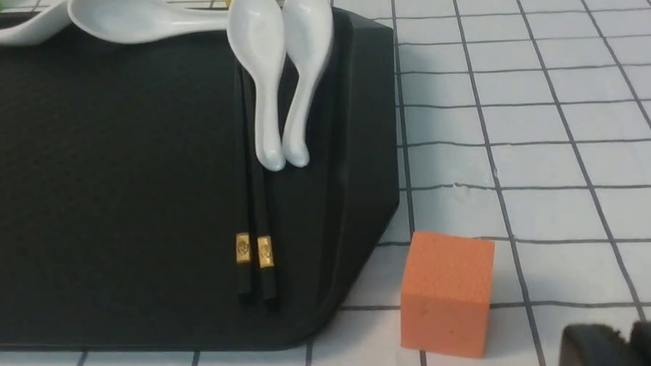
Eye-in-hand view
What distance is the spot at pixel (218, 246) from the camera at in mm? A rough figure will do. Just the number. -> 319
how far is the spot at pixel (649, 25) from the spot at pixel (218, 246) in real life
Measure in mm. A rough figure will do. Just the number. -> 337
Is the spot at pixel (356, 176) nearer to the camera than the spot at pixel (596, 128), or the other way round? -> spot at pixel (356, 176)
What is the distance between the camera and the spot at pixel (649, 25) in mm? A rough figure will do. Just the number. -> 461
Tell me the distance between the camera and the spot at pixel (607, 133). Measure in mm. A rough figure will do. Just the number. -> 373
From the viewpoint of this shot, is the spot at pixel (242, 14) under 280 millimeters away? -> No.
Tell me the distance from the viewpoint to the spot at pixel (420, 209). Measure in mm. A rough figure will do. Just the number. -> 334
